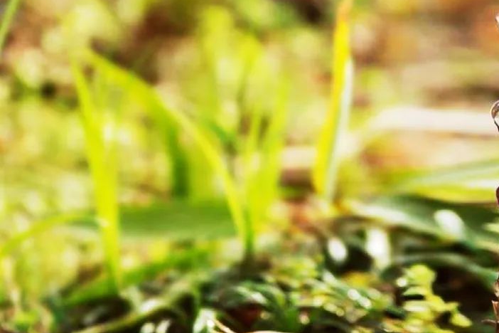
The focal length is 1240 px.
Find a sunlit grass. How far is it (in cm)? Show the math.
Pixel: (102, 174)
Endpoints: (75, 62), (118, 287)
Apparent span = √((118 - 75)² + (287 - 62)²) = 229 px
True span ≈ 12.7 cm
Depth = focal length × true span / apparent span = 1240 × 12.7 / 229 = 68.8 cm
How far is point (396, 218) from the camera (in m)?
0.735
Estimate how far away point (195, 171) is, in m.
0.852
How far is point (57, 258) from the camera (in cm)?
77.3
